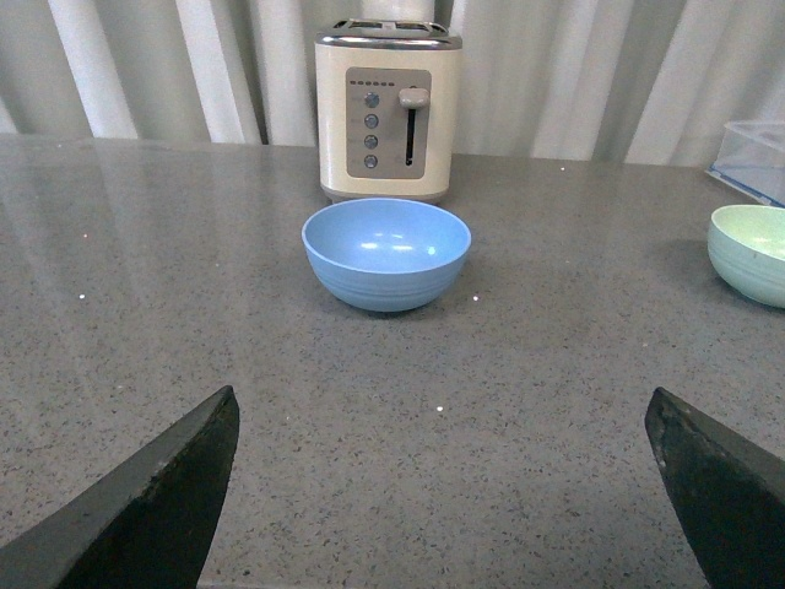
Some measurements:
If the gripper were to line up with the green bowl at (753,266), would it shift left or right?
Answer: That's right.
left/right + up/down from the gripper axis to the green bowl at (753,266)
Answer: It's 0.288 m to the right and 0.104 m down.
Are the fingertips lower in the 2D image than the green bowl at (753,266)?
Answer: Yes.
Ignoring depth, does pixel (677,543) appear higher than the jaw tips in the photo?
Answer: No.
